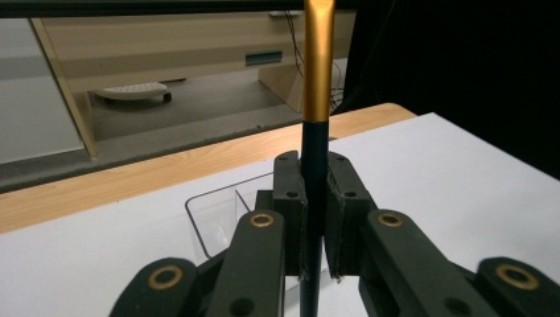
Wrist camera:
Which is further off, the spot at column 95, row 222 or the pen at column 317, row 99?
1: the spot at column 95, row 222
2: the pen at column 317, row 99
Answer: 1
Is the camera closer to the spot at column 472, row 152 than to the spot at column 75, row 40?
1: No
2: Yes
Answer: 2
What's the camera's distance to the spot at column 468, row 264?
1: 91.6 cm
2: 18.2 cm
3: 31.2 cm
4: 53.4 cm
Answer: 3
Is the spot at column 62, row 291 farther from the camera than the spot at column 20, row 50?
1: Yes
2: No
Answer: 2
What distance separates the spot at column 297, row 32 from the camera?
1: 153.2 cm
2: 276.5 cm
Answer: 1
